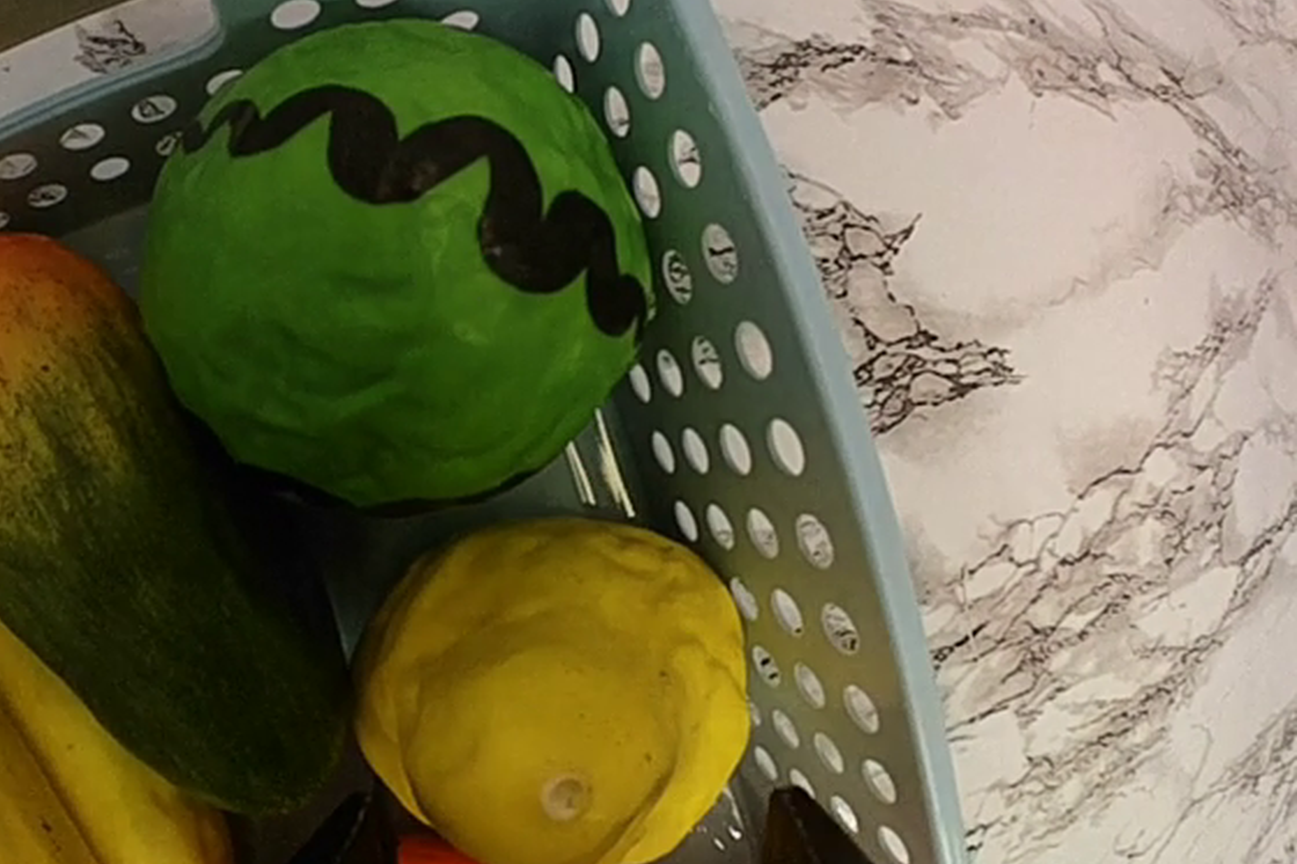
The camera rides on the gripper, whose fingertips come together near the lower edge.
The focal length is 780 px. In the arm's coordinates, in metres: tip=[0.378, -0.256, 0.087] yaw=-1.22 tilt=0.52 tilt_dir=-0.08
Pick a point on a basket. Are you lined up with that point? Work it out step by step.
Basket: pixel (733, 441)
Where the gripper would land: (578, 829)
Error right in the image ≈ 0.033 m
Error up in the image ≈ 0.051 m
Image right, in the arm's axes = (cos(yaw), sin(yaw)) = (cos(-1.22), sin(-1.22)) = (0.344, -0.939)
Image up, in the arm's axes = (-sin(yaw), cos(yaw)) = (0.939, 0.344)
Move = error right × image right + error up × image up = 0.033 × (0.344, -0.939) + 0.051 × (0.939, 0.344) = (0.059, -0.013) m
Target = tip + move = (0.378, -0.256) + (0.059, -0.013) = (0.437, -0.269) m
Distance to move = √(0.059² + (-0.013)²) = 0.060 m
Lined up (within 0.02 m)? 0.060 ≥ 0.02, so no
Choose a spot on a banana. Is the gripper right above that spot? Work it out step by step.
Banana: pixel (163, 846)
Where the gripper would land: (578, 829)
Error right in the image ≈ -0.071 m
Error up in the image ≈ -0.025 m
Image right, in the arm's axes = (cos(yaw), sin(yaw)) = (cos(-1.22), sin(-1.22)) = (0.344, -0.939)
Image up, in the arm's axes = (-sin(yaw), cos(yaw)) = (0.939, 0.344)
Move = error right × image right + error up × image up = -0.071 × (0.344, -0.939) + (-0.025) × (0.939, 0.344) = (-0.048, 0.058) m
Target = tip + move = (0.378, -0.256) + (-0.048, 0.058) = (0.330, -0.198) m
Distance to move = √((-0.048)² + 0.058²) = 0.075 m
Lined up (within 0.02 m)? 0.075 ≥ 0.02, so no
